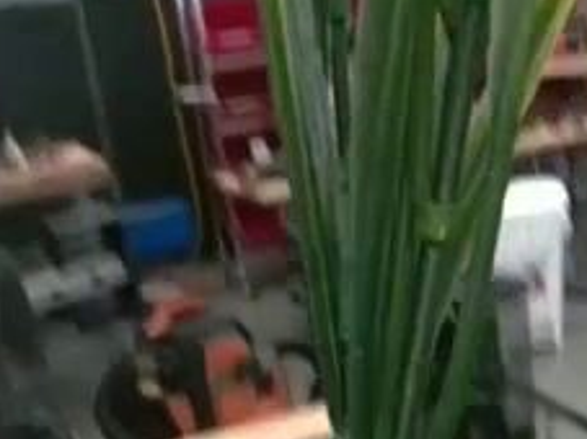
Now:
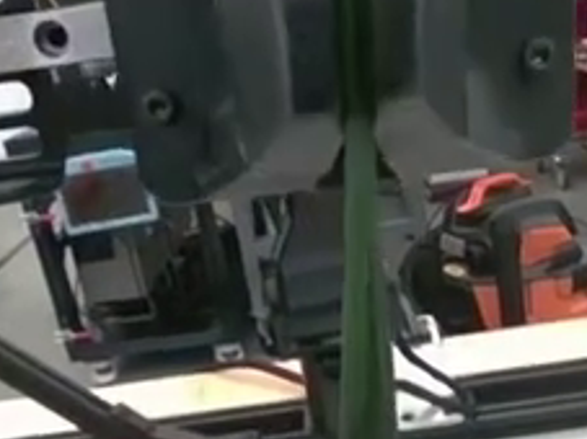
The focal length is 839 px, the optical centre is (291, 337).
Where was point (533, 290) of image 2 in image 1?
[221, 397]
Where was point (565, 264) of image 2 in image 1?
[246, 373]
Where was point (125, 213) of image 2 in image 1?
out of view
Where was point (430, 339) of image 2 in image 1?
out of view
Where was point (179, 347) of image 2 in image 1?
out of view
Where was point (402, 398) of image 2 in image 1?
out of view
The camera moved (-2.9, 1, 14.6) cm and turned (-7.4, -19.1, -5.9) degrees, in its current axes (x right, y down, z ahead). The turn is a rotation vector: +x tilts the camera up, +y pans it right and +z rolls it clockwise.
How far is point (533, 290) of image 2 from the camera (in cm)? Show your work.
Match in image 1: (221, 397)
Lens distortion: small
Without the rotation = (221, 397) rotated by (7.4, 19.1, 5.9) degrees = (505, 295)
Parallax in x = 505 - 533 = -28 px
Pixels from centre = 505 - 291 = 214 px
Depth = (focal length × move right - pixels from centre × move ahead) / parallax = (839 × (-2.9) - 214 × 14.6) / (-28) = (-2433.1 - 3124.4) / (-28) = -5557.5 / (-28) = 198.5 cm
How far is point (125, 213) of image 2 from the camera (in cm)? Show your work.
Match in image 1: out of view, so can't triangulate
Depth ≈ 260.1 cm
